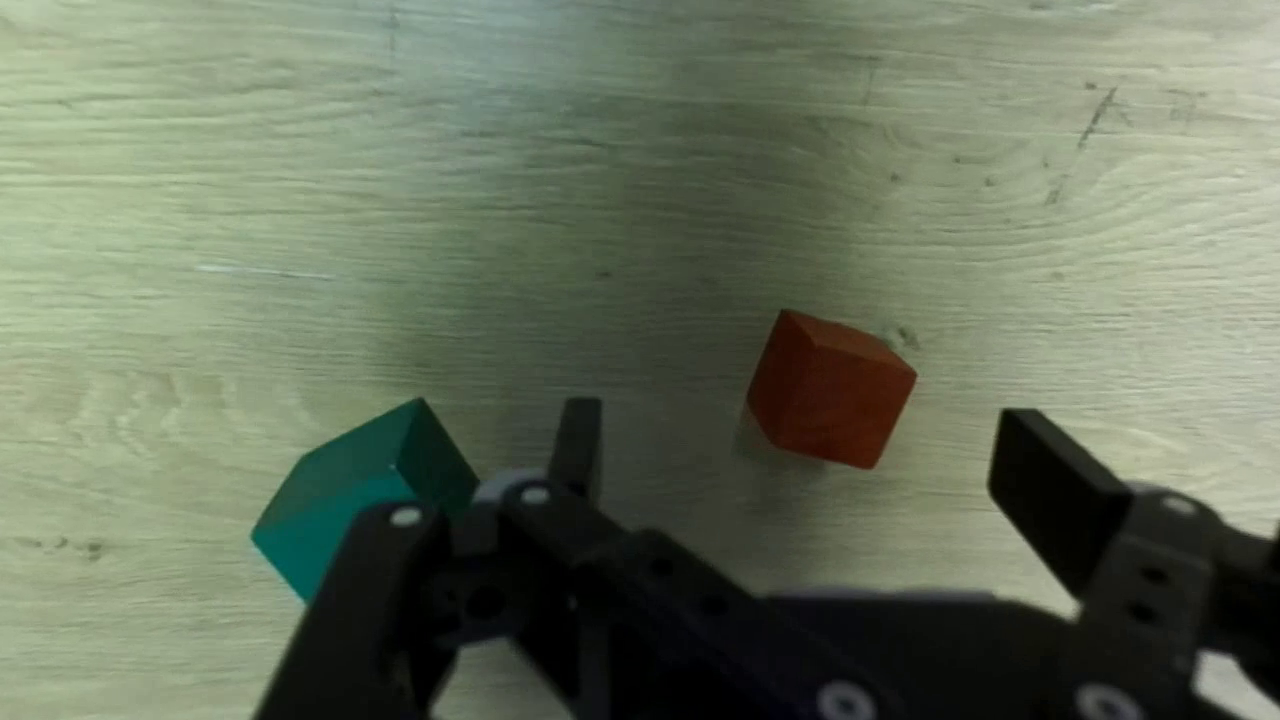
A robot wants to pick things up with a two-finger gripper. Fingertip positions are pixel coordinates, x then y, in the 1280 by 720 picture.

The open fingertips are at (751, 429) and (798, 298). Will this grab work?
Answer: Yes

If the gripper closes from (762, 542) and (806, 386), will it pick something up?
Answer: No

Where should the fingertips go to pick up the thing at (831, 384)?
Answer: [[772, 463], [861, 281]]

